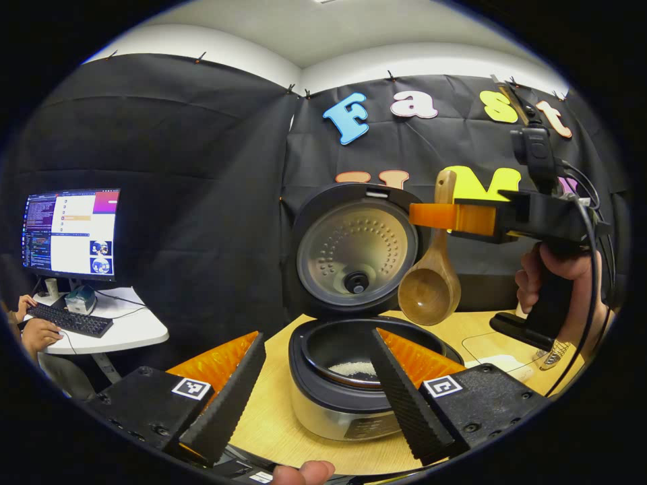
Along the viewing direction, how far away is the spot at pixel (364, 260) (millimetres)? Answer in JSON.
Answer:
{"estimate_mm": 322}
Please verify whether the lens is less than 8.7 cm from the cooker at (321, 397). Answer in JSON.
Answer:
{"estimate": false}
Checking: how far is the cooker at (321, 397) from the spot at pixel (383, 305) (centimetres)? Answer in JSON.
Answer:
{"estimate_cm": 22.9}
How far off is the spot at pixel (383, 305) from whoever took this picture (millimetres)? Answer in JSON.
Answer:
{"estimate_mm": 349}
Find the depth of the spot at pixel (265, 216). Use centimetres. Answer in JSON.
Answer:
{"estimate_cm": 93.6}
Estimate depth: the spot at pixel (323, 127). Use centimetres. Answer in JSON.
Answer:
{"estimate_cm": 95.7}
